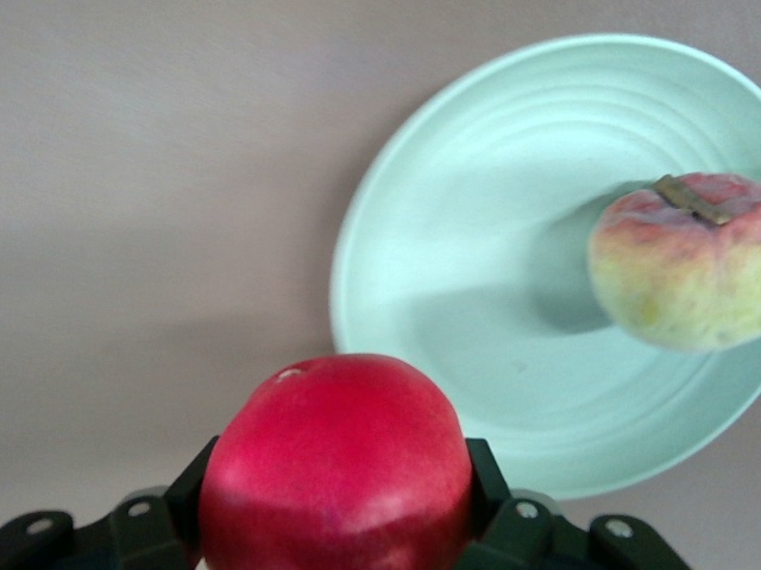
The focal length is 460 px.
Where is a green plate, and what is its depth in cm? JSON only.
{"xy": [460, 279], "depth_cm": 23.6}
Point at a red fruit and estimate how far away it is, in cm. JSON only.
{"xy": [339, 469], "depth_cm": 10.6}
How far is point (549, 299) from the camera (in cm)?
24.2
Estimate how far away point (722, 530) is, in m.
0.288
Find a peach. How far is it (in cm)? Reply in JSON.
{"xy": [674, 273], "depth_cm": 17.6}
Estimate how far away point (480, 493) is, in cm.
12.3
